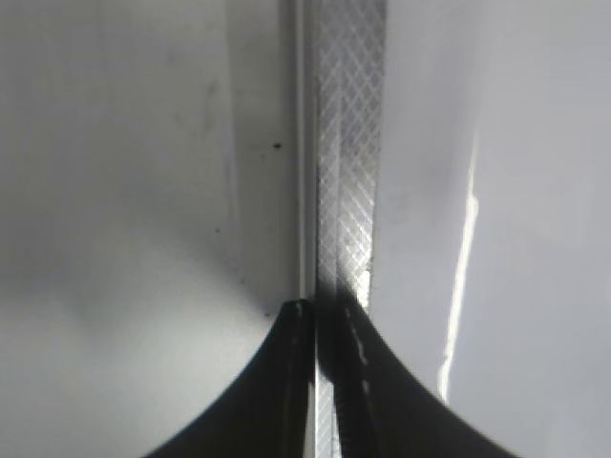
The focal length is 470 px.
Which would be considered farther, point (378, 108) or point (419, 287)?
point (419, 287)

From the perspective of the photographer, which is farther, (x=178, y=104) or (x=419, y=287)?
(x=419, y=287)

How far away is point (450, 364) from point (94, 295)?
0.110 m

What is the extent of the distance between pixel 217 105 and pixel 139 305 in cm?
5.5

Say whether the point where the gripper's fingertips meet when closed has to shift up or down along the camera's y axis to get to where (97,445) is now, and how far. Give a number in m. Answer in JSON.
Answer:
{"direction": "down", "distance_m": 0.033}

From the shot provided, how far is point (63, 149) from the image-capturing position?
10.4cm

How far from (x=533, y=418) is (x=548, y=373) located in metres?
0.020

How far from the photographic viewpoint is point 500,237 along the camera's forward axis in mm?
141

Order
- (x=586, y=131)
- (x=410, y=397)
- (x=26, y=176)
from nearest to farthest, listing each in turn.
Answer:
(x=410, y=397)
(x=26, y=176)
(x=586, y=131)

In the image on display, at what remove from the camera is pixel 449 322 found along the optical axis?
5.83 inches

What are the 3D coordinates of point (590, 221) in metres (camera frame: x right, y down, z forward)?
(0.089, 0.003, 0.148)

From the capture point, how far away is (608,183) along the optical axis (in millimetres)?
145

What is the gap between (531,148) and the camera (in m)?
0.133

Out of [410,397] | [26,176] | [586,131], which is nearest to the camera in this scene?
[410,397]

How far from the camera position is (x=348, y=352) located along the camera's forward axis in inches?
3.61

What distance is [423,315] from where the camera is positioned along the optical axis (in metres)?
0.144

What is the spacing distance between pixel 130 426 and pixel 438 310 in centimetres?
9.6

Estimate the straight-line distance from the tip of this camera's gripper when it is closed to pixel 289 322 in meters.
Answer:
0.020

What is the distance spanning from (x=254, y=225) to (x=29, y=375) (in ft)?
0.224

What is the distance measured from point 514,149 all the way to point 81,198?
0.112 m

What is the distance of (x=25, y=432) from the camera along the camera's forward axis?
0.124m

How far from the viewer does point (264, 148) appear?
115 mm

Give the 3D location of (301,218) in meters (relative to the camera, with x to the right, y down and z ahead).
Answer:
(-0.001, 0.001, 0.123)

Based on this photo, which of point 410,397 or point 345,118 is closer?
point 410,397

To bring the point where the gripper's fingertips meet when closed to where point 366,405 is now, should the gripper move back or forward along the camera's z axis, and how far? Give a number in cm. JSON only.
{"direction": "back", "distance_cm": 4.6}

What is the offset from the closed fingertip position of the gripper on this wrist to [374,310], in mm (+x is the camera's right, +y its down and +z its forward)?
(18, -3, 18)

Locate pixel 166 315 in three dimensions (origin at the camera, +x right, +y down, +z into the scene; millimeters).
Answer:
(-37, 27, 124)
